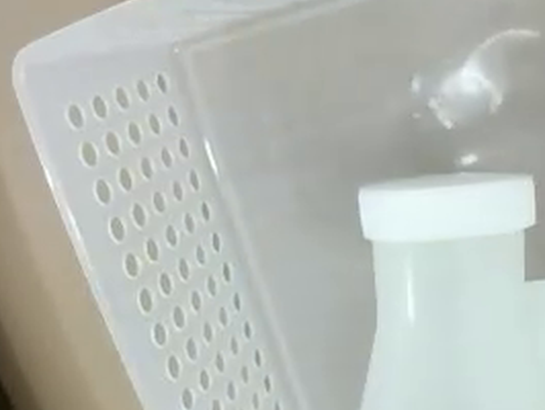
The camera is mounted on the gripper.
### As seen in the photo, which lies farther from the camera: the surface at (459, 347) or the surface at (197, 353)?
The surface at (197, 353).

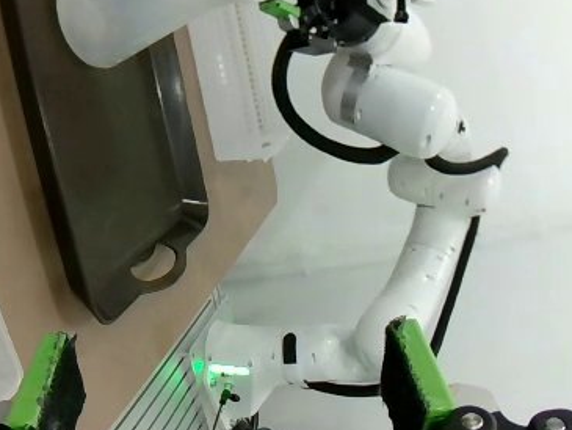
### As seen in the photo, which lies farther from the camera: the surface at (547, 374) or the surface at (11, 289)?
The surface at (547, 374).

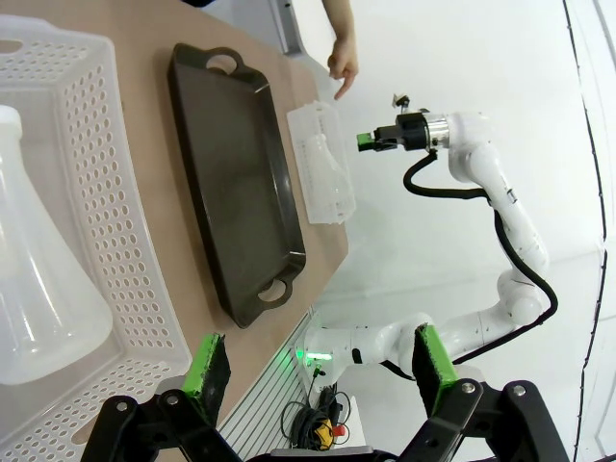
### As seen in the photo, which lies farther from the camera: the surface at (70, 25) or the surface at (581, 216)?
The surface at (581, 216).

